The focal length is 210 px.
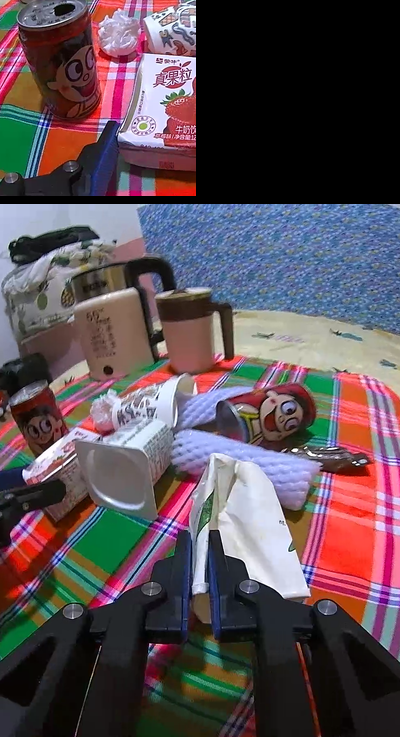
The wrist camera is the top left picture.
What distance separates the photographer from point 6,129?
0.564ft

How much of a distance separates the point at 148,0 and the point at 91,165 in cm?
29.1

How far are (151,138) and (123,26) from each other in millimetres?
122

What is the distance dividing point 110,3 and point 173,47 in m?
0.161

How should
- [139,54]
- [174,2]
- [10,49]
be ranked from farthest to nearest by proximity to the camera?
[174,2]
[10,49]
[139,54]

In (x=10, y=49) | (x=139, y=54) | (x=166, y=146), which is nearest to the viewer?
(x=166, y=146)

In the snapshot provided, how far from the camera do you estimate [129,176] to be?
13.6 centimetres

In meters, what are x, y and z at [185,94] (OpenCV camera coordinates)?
(0.052, -0.002, 0.119)

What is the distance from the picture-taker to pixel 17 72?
0.708ft

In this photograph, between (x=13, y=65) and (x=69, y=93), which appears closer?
(x=69, y=93)

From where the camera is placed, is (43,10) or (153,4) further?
(153,4)

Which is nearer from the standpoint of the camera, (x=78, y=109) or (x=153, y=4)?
(x=78, y=109)

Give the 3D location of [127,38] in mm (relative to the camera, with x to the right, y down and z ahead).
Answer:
(27, -56, 193)

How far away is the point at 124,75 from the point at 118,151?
95mm

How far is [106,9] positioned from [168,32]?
0.459ft

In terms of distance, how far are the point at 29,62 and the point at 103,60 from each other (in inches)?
3.75

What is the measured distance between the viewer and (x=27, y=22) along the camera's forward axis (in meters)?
0.119

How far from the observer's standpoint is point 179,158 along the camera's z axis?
11.0cm

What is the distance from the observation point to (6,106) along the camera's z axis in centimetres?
18.8

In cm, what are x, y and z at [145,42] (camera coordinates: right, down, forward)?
(5.1, -6.1, 22.2)

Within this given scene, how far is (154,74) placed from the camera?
0.440 ft

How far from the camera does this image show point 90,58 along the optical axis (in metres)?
0.143

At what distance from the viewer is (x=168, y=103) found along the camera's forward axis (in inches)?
4.69
